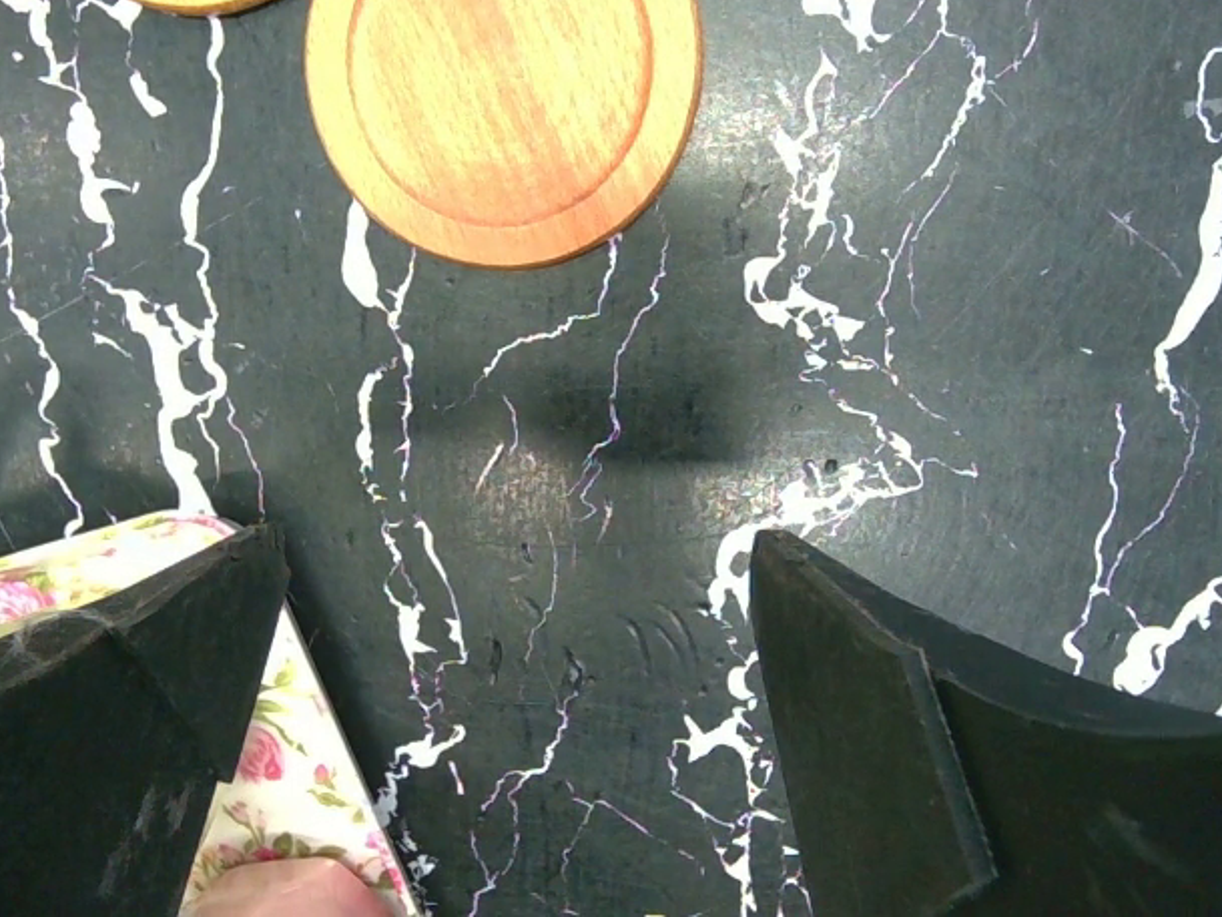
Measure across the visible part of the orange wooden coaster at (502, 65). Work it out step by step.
True size ~ 8.7 cm
Opposite edges: (314, 110), (693, 110)
Size in pixels = 693 - 314 = 379 px
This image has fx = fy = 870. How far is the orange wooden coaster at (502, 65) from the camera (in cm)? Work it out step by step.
Distance = focal length * true size / size in pixels = 870 * 8.7 / 379 = 20.0 cm
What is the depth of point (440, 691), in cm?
24.6
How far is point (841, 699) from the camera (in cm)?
10.3
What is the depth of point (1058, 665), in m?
0.226
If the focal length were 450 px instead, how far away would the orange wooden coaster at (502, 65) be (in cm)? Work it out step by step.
Distance = focal length * true size / size in pixels = 450 * 8.7 / 379 = 10.3 cm
